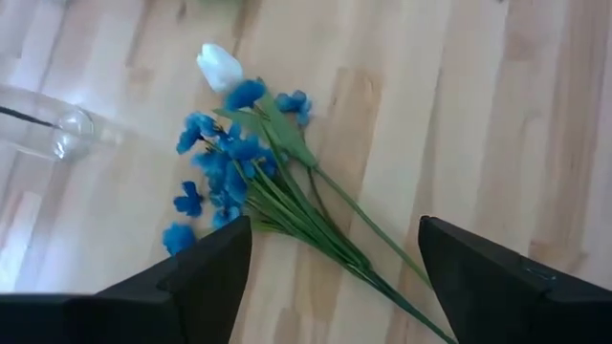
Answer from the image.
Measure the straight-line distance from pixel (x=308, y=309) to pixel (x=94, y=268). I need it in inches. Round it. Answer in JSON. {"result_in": 8}
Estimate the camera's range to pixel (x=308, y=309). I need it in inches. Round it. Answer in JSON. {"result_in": 10}
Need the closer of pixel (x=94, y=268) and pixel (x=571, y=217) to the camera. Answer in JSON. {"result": "pixel (x=571, y=217)"}
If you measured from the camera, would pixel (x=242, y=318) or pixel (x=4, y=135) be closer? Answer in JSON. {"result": "pixel (x=242, y=318)"}
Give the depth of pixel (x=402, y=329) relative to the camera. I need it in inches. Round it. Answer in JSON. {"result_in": 9}
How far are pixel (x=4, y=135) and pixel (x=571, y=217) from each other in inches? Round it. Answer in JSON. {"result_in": 21}
